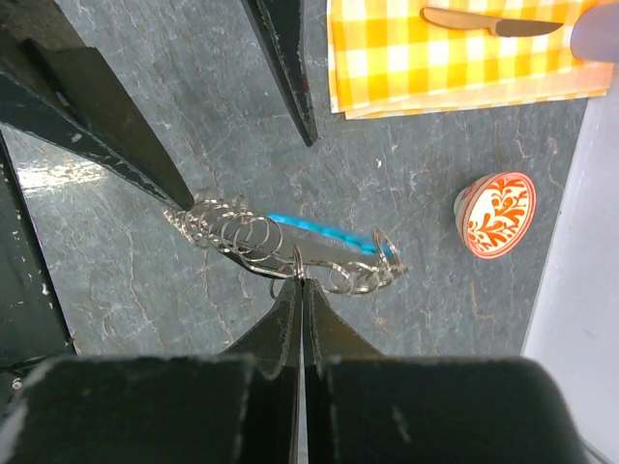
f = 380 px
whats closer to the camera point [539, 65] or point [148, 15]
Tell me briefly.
Point [148, 15], by the look of it.
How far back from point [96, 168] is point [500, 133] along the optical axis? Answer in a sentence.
Point [500, 133] is 16.8 centimeters farther back.
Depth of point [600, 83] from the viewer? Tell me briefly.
About 52.7 centimeters.
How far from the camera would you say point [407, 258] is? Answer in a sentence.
It's about 51.3 centimeters away.
